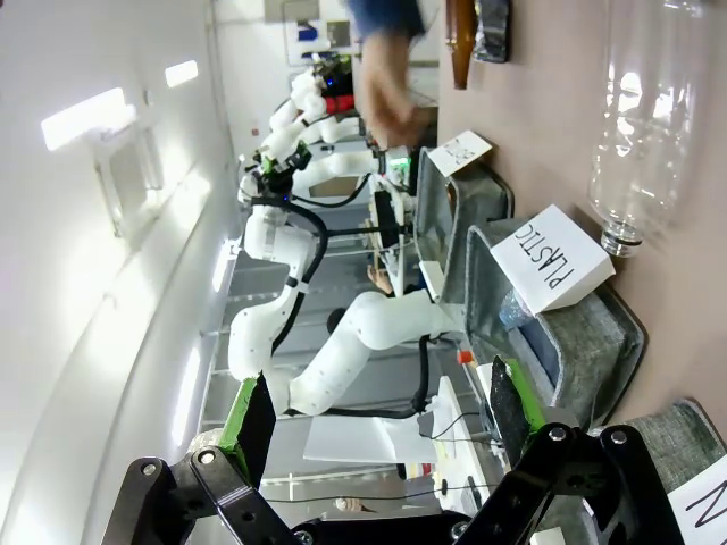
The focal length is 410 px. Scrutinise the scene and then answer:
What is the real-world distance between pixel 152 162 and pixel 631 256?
3.516 m

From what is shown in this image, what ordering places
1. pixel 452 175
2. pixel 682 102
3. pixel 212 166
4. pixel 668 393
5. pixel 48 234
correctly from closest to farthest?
pixel 682 102
pixel 668 393
pixel 452 175
pixel 48 234
pixel 212 166

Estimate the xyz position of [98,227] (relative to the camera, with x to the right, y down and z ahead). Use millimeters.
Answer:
(-1684, -340, 2239)

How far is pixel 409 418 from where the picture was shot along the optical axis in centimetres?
132.2

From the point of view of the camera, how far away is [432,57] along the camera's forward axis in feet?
7.115

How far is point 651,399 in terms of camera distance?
33.2cm

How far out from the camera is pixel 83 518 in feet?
5.122

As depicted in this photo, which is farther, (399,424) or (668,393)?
(399,424)

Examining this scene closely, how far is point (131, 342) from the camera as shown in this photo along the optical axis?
248.6cm

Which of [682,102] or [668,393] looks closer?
[682,102]

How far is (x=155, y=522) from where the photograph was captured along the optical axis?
0.080 metres

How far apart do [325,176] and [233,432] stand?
6.547ft

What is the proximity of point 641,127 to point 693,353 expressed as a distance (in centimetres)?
21.2

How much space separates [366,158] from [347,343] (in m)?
1.255

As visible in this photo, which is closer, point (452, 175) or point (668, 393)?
point (668, 393)

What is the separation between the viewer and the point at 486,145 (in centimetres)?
65.8

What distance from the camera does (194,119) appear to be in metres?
4.224

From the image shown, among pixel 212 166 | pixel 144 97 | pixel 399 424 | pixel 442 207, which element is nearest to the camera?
pixel 442 207

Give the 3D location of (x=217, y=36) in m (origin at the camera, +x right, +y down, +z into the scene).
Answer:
(-2.078, -3.474, 4.917)

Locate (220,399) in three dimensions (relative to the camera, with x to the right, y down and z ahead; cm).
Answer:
(-130.8, 108.1, 354.3)

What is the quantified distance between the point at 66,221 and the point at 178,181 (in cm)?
190.5

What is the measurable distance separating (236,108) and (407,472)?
18.372 feet

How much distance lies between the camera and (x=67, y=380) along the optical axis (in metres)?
1.756
